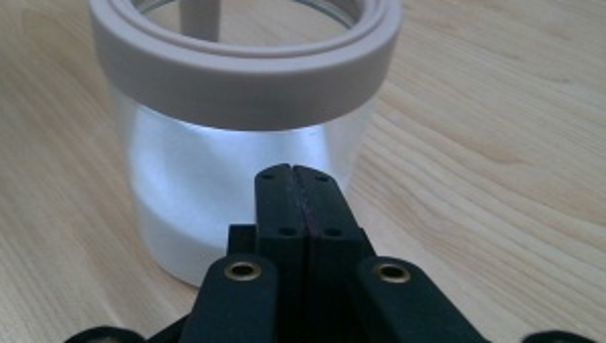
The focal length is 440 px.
Prompt: Depth estimate for the point at x=200, y=99, please. Reply in plain English.
Response: Around 3.6 inches.

Prompt: Can you tell how far the point at x=63, y=73 is from the camera? Reply in plain English.
Response: I'd say 9.0 inches.

Prompt: What distance separates the jar at pixel x=245, y=109 from the camera? Reply in plain English.
Response: The depth is 3.6 inches.

Prompt: Any idea how far the jar at pixel x=245, y=109 is from the point at x=269, y=289? Reply in plain English.
Response: Roughly 1.6 inches.

Prompt: the camera and the point at x=269, y=289 less than 1 inch apart? Reply YES or NO.
Response: NO

Prompt: How far is the point at x=586, y=212 from where the picture was taken? Reply in plain English.
Response: It's about 8.3 inches away.

Prompt: Can you tell me which is farther away, the point at x=168, y=235 or the point at x=538, y=237? Reply in plain English.
Response: Looks like the point at x=538, y=237.

Prompt: Measure how far the point at x=586, y=212 and the point at x=538, y=237 are from each other. Reply in plain English.
Response: Best guess: 1.3 inches.

